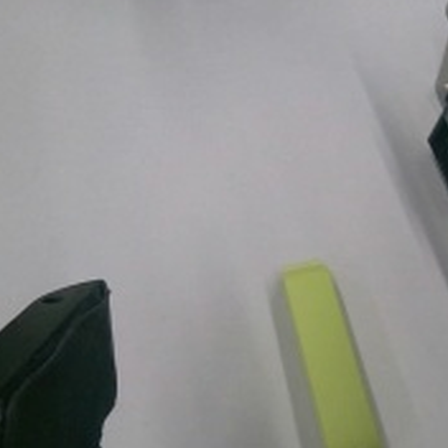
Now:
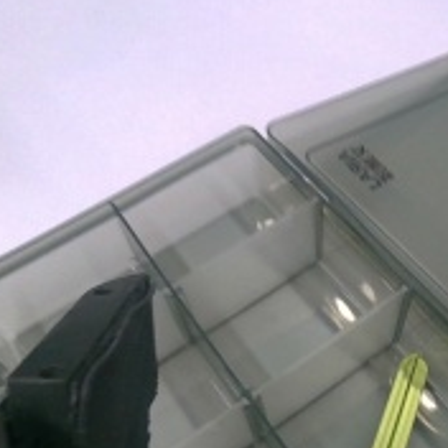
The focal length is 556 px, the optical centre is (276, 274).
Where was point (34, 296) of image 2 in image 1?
out of view
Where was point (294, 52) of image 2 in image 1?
out of view
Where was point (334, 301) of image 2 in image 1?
out of view
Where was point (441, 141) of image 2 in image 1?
out of view
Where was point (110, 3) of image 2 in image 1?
out of view
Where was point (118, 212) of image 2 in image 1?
out of view
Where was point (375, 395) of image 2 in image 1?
out of view
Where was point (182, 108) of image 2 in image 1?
out of view
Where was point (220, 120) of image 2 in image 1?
out of view
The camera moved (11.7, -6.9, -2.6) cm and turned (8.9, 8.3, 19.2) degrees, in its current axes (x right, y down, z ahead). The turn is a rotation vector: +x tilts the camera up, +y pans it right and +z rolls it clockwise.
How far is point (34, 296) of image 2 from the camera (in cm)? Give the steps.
Match in image 1: out of view, so can't triangulate
Estimated depth ≈ 21.6 cm
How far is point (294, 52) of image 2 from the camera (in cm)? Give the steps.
Match in image 1: out of view, so can't triangulate
Estimated depth ≈ 31.6 cm
